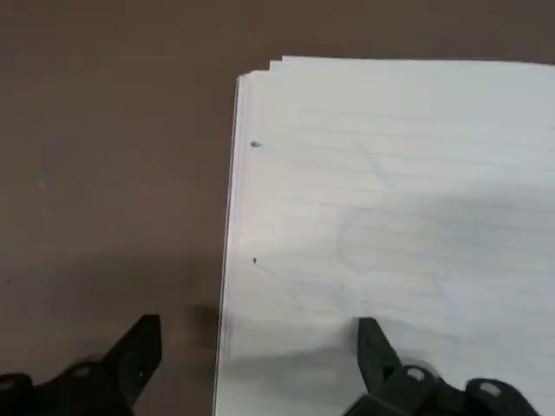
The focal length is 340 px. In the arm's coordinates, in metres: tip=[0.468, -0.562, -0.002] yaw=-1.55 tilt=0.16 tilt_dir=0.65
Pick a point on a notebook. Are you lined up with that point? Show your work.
Notebook: pixel (390, 217)
Going straight down, the gripper lands at: (261, 321)
Error right in the picture ≈ 0.058 m
Error up in the picture ≈ 0.049 m
Picture right, in the arm's axes = (cos(yaw), sin(yaw)) = (cos(-1.55), sin(-1.55)) = (0.021, -1.000)
Picture up, in the arm's axes = (-sin(yaw), cos(yaw)) = (1.000, 0.021)
Move = error right × picture right + error up × picture up = 0.058 × (0.021, -1.000) + 0.049 × (1.000, 0.021) = (0.050, -0.057) m
Target = tip + move = (0.468, -0.562) + (0.050, -0.057) = (0.518, -0.619) m
Distance to move = √(0.050² + (-0.057)²) = 0.076 m
Lined up (within 0.02 m)? 0.076 ≥ 0.02, so no
